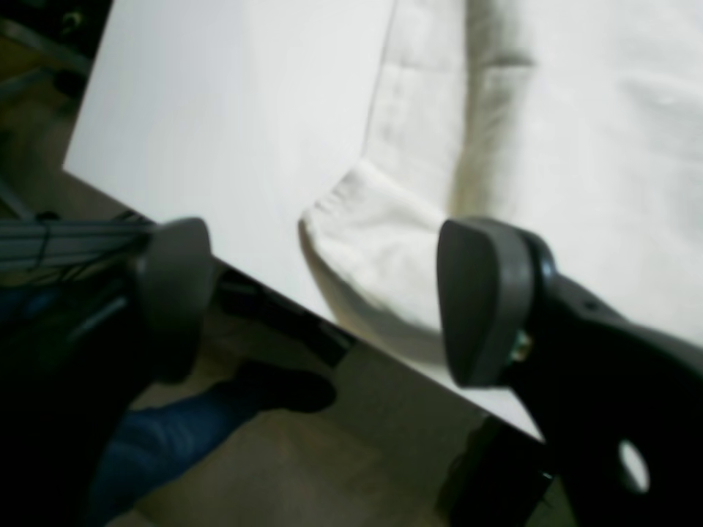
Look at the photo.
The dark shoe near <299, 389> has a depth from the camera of 99.1 cm.
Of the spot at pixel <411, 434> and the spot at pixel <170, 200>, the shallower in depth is the spot at pixel <170, 200>.
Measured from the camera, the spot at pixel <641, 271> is 17.6 cm away.
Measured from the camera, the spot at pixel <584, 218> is 18.0 cm away.
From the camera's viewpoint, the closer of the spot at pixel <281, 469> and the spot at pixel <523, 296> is the spot at pixel <523, 296>.
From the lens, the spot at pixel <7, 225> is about 46.6 cm away.
